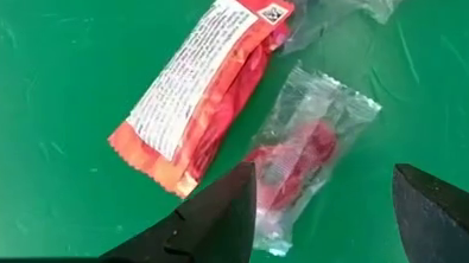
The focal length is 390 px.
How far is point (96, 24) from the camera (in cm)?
15.5
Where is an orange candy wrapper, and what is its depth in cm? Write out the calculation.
Location: (165, 140)
Endpoints: (173, 59), (244, 106)
Span in the image = √((244 - 173)² + (106 - 59)²) = 85 px
Actual span ≈ 3.3 cm
Distance from the camera = focal length × actual span / span in the image = 390 × 3.3 / 85 = 15.1 cm
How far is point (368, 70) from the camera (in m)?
0.159
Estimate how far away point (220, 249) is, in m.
0.068
